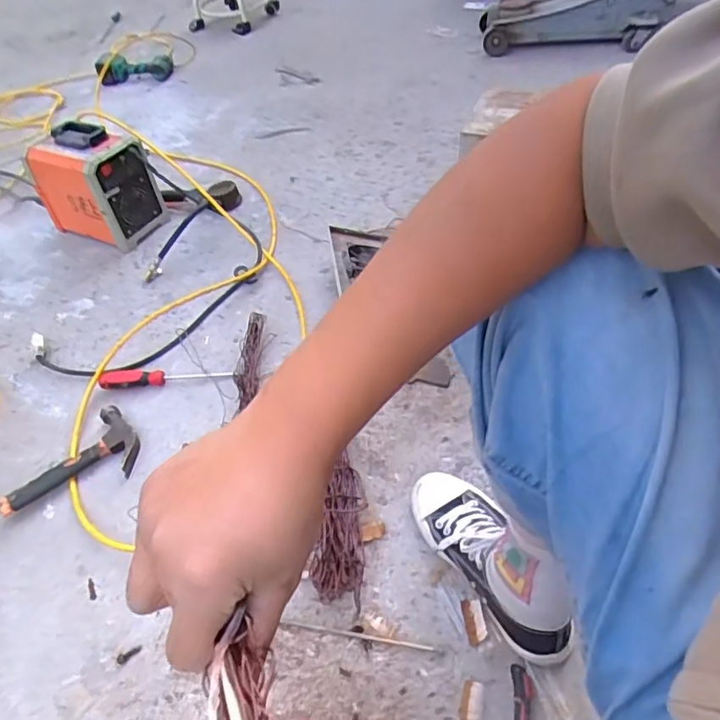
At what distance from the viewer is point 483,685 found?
596mm

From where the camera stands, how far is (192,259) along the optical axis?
3.712ft

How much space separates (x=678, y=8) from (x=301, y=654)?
1.910 meters

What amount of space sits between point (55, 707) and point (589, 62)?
1.939m

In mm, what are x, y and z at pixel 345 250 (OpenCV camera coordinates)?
(-27, -203, 1018)

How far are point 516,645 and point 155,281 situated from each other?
885 mm

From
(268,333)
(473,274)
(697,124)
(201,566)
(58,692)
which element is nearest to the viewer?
(697,124)

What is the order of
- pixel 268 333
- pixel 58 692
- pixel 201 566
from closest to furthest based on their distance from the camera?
pixel 201 566 < pixel 58 692 < pixel 268 333

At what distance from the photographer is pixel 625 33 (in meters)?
1.510

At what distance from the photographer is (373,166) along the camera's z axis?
4.318ft

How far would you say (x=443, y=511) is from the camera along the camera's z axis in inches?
27.51

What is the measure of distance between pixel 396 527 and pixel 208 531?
21.00 inches

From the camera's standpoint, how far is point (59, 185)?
1.076 metres

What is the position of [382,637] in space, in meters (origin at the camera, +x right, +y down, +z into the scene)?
(0.026, 0.322, 0.638)

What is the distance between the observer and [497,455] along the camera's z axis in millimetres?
376

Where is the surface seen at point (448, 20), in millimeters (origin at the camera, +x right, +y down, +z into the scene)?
(279, -1069, 1730)

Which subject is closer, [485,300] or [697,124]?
[697,124]

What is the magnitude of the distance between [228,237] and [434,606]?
847 millimetres

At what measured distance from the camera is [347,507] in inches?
27.65

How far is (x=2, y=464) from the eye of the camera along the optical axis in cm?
82.1

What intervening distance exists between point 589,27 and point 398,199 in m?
0.839

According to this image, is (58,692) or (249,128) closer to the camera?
(58,692)
